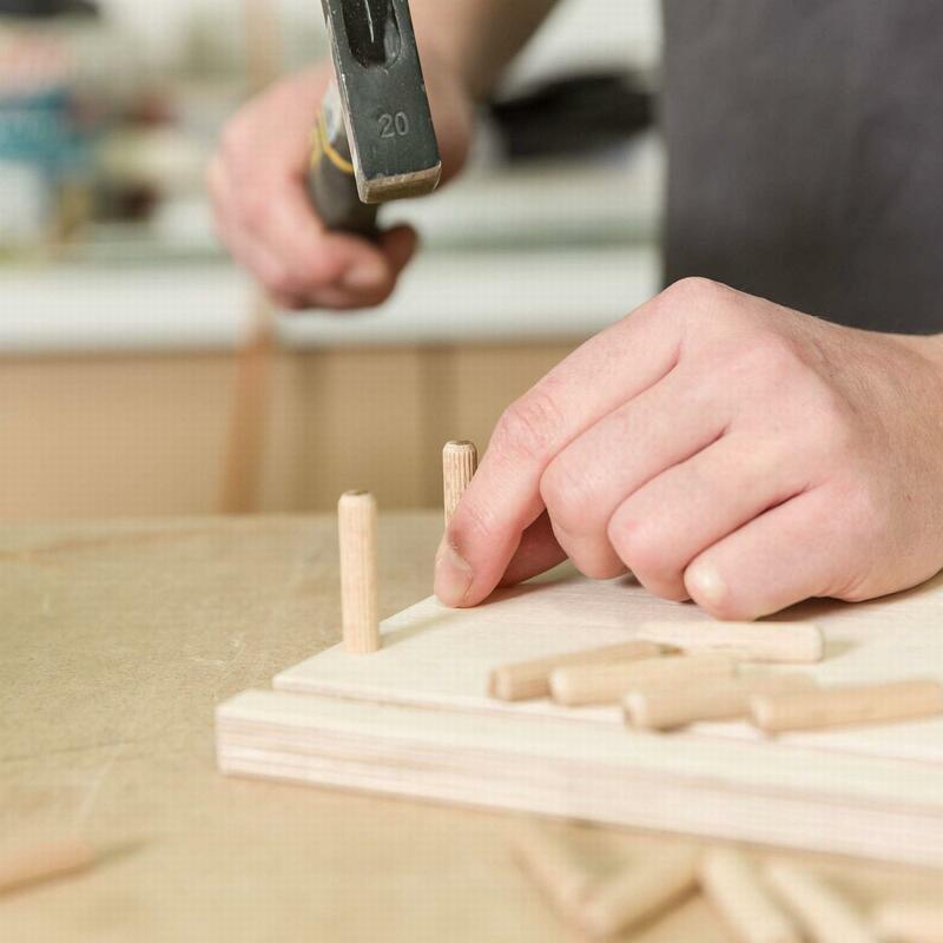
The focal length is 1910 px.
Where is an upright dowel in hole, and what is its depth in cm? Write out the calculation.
Location: (358, 572)
Opposite edges: (355, 492), (361, 653)
Size in the image = sqrt((361 - 355)^2 + (653 - 492)^2) = 161 px
Real size: about 3.3 cm
Distance from the camera = focal length * real size / size in the image = 1910 * 3.3 / 161 = 39.1 cm
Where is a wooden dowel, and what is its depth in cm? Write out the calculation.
Location: (742, 639)
Opposite edges: (640, 632), (824, 644)
Size in the image = sqrt((824 - 640)^2 + (644 - 632)^2) = 184 px
Real size: about 3.7 cm
Distance from the camera = focal length * real size / size in the image = 1910 * 3.7 / 184 = 38.4 cm
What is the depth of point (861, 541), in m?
0.403
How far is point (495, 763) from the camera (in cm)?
34.8
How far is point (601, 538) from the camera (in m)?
0.409
